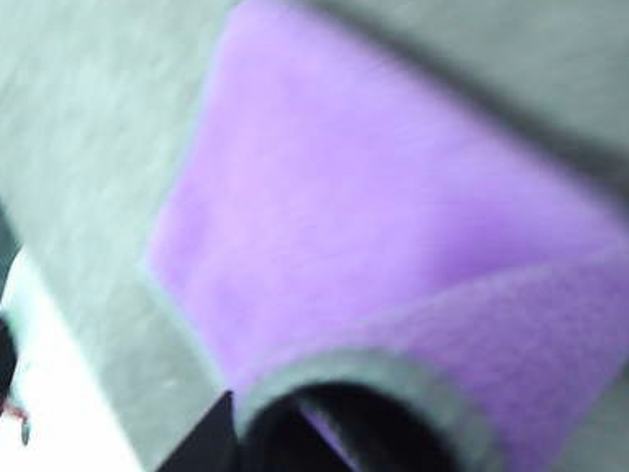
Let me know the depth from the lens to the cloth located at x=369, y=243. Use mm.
196 millimeters
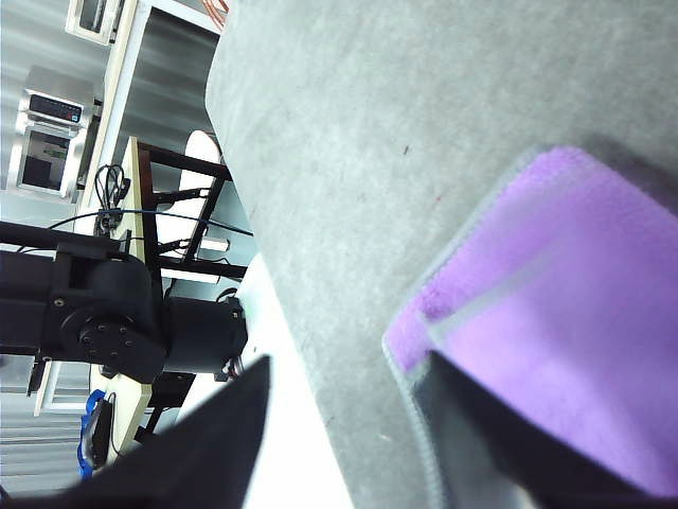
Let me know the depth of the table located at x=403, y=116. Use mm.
262 millimeters
